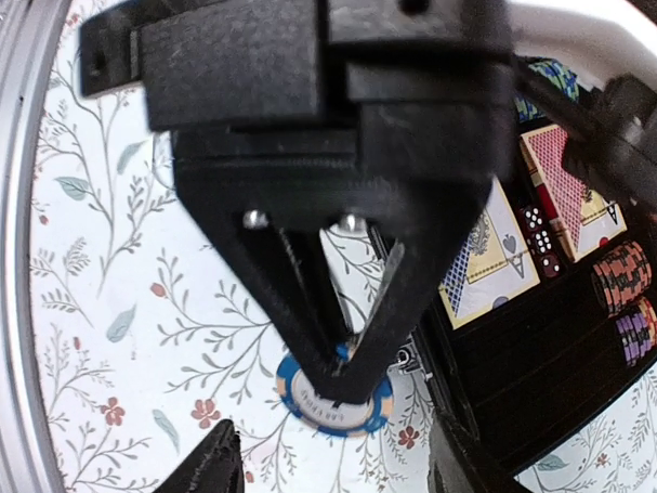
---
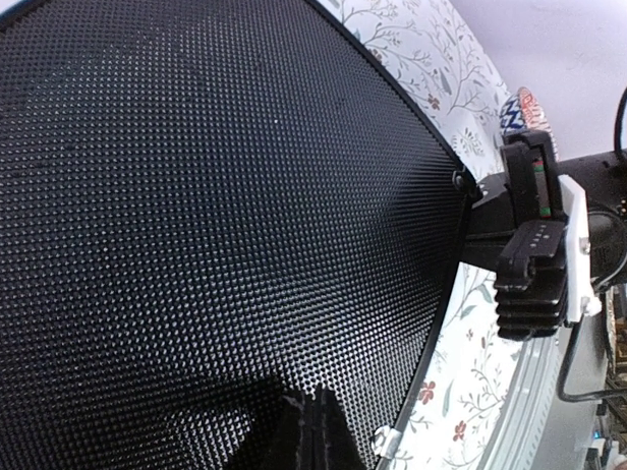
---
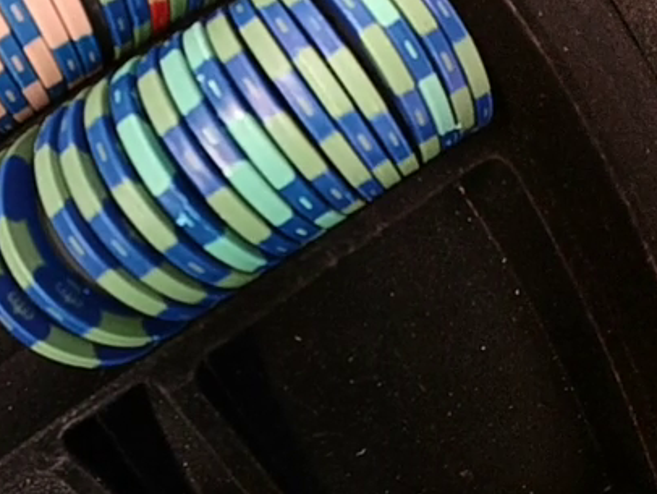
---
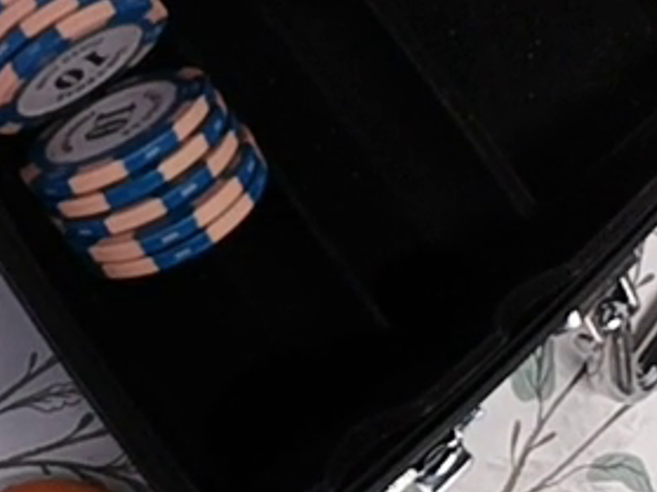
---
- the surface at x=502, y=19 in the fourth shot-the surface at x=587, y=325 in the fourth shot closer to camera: The surface at x=587, y=325 in the fourth shot
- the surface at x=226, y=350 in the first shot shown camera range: 20 cm
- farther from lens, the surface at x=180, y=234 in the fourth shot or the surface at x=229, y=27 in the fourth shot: The surface at x=229, y=27 in the fourth shot
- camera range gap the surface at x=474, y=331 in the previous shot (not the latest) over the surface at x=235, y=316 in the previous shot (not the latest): 3 cm
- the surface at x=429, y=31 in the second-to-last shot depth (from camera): 7 cm
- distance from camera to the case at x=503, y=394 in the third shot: 12 cm
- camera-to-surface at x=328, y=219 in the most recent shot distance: 16 cm
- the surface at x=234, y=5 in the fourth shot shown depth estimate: 17 cm
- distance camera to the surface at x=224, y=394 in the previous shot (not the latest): 10 cm
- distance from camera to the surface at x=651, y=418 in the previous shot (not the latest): 11 cm
